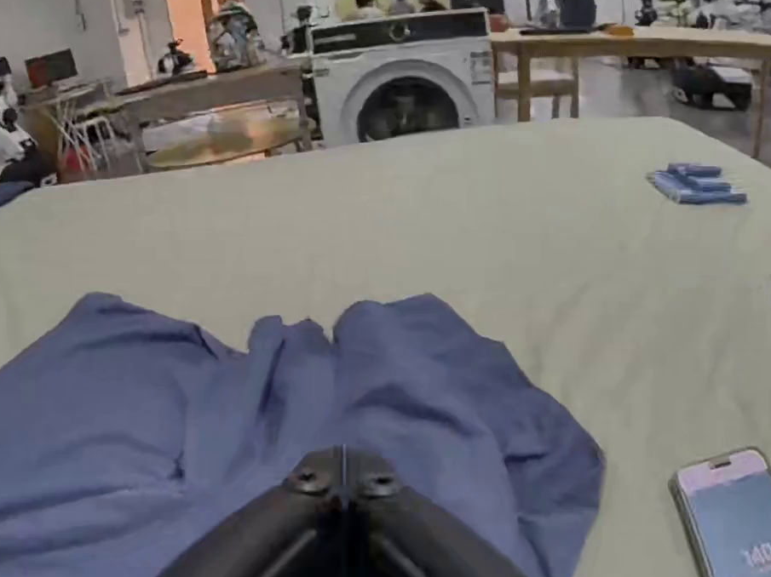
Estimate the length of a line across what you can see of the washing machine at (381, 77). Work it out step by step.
Physical span ≈ 59.6 cm
Edges: (313, 86), (492, 65)
Apparent span = √((492 − 313)² + (86 − 65)²) = 180 px
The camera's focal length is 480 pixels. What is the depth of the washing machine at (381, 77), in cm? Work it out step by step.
Depth = focal length × physical span / apparent span = 480 × 59.6 / 180 = 158.9 cm
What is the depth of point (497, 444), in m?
0.293
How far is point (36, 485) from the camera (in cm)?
31.3
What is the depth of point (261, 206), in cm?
82.0
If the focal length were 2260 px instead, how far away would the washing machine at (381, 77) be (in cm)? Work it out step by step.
Depth = focal length × physical span / apparent span = 2260 × 59.6 / 180 = 748.3 cm
